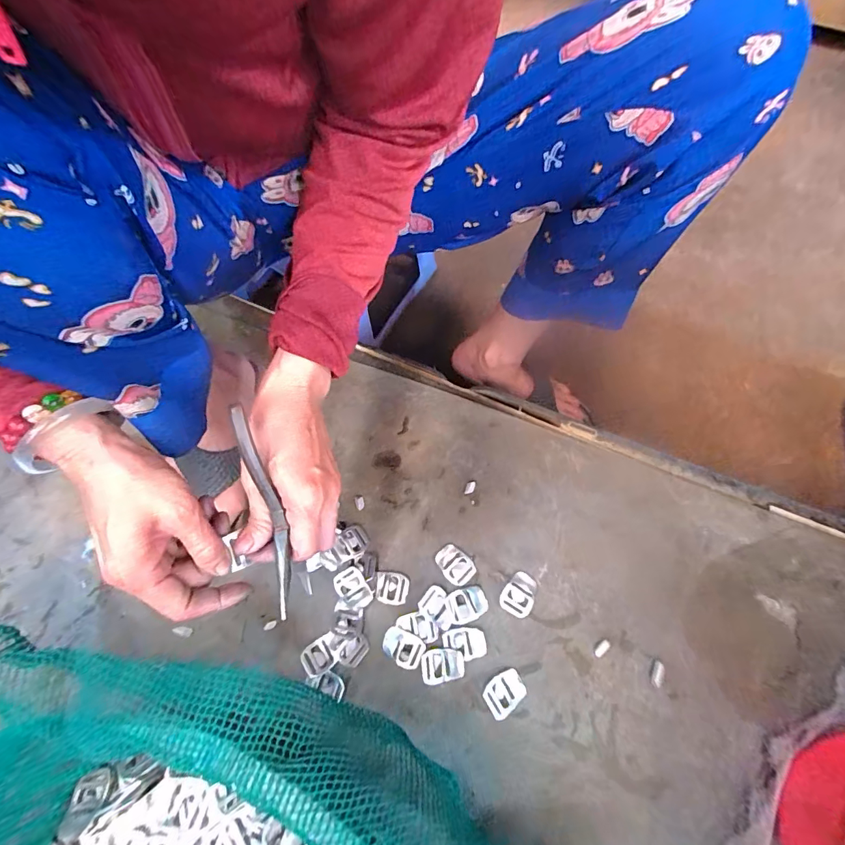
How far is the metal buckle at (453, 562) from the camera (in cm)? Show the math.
Opposite edges: (439, 550), (470, 581)
True size ≈ 4.4 cm
Size in pixels = √((470 - 439)² + (581 - 550)²) = 44 px
Focal length ≈ 420 px
Distance from the camera = focal length · true size / size in pixels = 420 · 4.4 / 44 = 42.0 cm
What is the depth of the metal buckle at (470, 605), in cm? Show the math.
Opposite edges: (446, 605), (488, 605)
True size ≈ 4.1 cm
Size in pixels = 488 - 446 = 42 px
Distance from the camera = focal length · true size / size in pixels = 420 · 4.1 / 42 = 41.0 cm
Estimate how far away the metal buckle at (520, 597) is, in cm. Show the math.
Opposite edges: (530, 576), (509, 614)
True size ≈ 4.2 cm
Size in pixels = √((530 - 509)² + (614 - 576)²) = 43 px
Distance from the camera = focal length · true size / size in pixels = 420 · 4.2 / 43 = 41.0 cm
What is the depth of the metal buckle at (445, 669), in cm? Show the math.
Opposite edges: (420, 667), (465, 667)
True size ≈ 4.1 cm
Size in pixels = 465 - 420 = 45 px
Distance from the camera = focal length · true size / size in pixels = 420 · 4.1 / 45 = 38.3 cm
